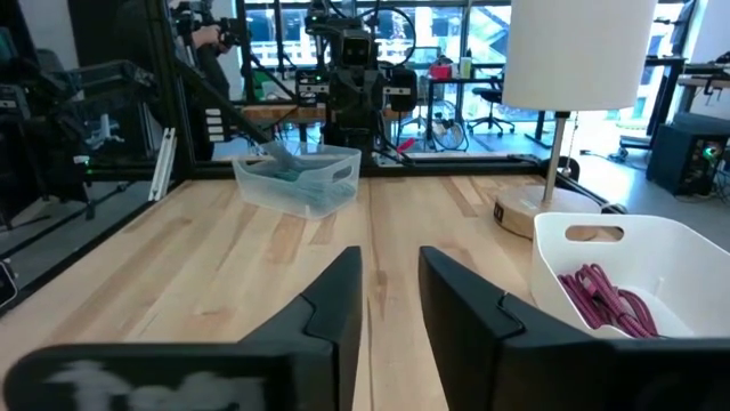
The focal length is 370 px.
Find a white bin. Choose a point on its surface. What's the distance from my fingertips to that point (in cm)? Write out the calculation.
Where the fingertips would meet: at (397, 268), depth ≈ 10.9 cm
White bin: at (310, 195), depth ≈ 56.6 cm
Ahead = object depth − fingertip depth = 56.6 − 10.9 = 45.7 cm
Right of the fingertips ≈ -8.8 cm
Down from the fingertips ≈ -3.2 cm
Total distance = √(ahead² + right² + down²) = √(45.7² + (-8.8)² + (-3.2)²) = 46.6 cm
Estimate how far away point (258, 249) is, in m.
0.489
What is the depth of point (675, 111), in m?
3.387
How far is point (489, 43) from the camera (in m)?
4.071
